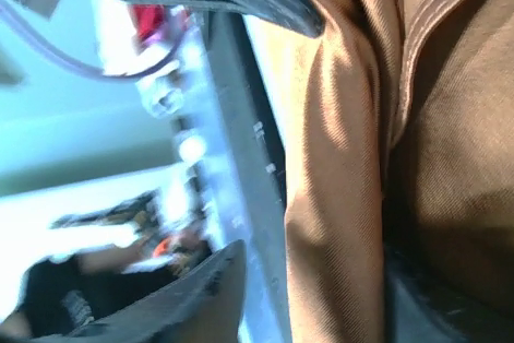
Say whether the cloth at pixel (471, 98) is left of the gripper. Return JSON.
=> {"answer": false}
